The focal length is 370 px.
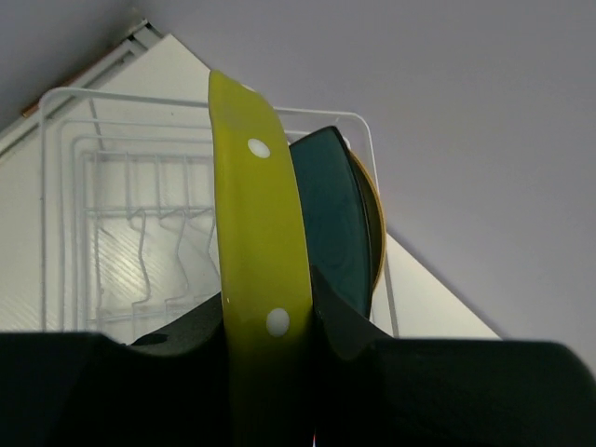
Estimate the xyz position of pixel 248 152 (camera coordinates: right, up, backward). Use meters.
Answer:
(-0.014, 0.021, -0.106)

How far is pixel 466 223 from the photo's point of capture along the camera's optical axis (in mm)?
420

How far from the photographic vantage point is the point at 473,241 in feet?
1.428

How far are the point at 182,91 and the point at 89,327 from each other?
11.38 inches

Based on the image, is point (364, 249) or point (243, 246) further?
point (364, 249)

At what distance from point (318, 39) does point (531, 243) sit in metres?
0.303

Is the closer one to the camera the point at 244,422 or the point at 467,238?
the point at 244,422

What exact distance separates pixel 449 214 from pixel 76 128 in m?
0.431

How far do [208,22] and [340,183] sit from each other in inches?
10.73

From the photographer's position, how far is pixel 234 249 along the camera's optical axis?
92mm

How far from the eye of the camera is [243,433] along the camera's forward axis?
8.6 cm

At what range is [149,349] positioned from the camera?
6.3 cm

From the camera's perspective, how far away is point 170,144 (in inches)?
16.97

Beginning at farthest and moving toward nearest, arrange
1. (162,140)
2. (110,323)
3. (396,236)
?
(396,236) > (162,140) > (110,323)

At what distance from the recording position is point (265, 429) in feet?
0.288

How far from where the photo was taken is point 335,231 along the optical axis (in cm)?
27.9

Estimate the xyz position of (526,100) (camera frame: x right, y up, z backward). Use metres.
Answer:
(0.174, 0.095, -0.273)

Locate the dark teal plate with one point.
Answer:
[331, 215]
